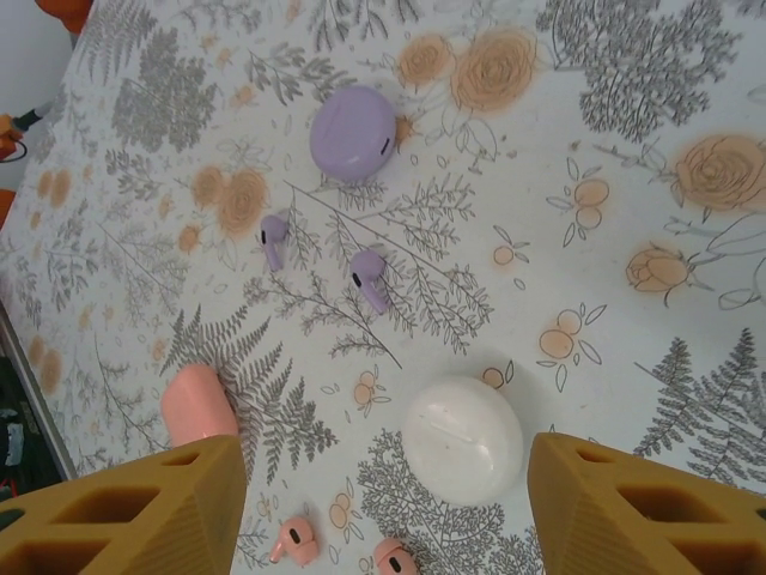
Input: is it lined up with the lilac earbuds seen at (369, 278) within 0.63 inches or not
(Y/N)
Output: N
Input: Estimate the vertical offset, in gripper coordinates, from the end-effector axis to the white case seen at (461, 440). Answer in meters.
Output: 0.06 meters down
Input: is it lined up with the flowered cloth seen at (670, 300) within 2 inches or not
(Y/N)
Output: N
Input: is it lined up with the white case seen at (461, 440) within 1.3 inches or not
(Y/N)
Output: N
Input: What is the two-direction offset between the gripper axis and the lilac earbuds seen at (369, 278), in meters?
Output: 0.01 meters to the left; 0.03 meters down
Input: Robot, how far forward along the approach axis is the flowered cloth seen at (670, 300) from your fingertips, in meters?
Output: 0.08 meters
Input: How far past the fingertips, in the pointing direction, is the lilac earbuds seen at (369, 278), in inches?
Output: 5 inches
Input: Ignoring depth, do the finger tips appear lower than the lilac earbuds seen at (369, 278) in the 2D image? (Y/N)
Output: Y
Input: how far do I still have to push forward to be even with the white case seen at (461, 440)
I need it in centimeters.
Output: 7 centimeters
